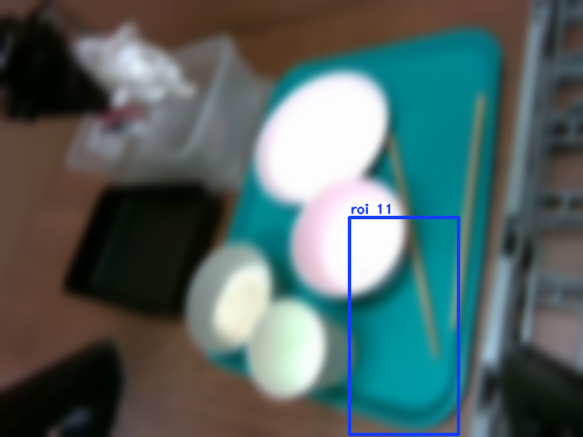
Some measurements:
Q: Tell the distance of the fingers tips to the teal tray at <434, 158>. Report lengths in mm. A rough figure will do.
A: 356
